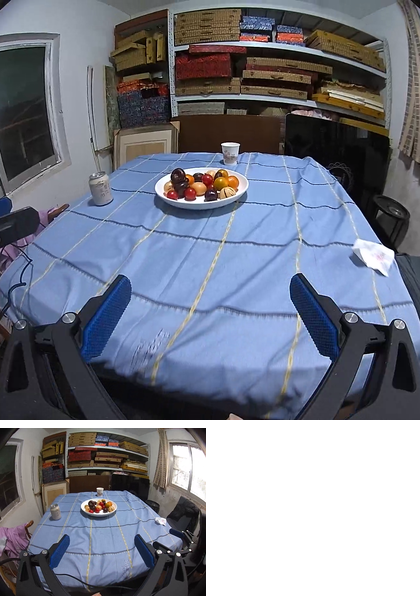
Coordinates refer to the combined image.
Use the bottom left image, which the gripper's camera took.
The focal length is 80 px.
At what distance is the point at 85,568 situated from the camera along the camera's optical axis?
0.220 meters

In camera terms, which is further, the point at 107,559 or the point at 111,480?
the point at 111,480

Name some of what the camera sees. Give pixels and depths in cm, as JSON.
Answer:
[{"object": "white plate", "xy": [110, 512], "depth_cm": 47.8}, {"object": "fruits", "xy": [99, 506], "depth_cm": 55.1}]

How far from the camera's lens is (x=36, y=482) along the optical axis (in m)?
1.129

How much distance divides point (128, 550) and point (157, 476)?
1.774 meters

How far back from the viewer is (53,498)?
141.4 cm

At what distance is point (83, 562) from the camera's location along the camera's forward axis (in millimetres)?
243

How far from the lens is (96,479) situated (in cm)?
151.3

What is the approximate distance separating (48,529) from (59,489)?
129.6 centimetres

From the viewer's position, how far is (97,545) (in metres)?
0.318

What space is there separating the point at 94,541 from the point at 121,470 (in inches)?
65.31

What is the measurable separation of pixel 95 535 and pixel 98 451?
5.794 feet

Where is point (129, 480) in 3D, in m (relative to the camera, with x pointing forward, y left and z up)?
(1.528, -0.598, 0.694)

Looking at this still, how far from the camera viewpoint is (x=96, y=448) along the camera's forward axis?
113.4cm

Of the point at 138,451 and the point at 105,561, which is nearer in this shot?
the point at 105,561

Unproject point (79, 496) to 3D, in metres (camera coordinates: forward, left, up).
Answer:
(0.817, 0.239, 0.182)

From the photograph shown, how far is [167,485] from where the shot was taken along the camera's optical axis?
114.6cm
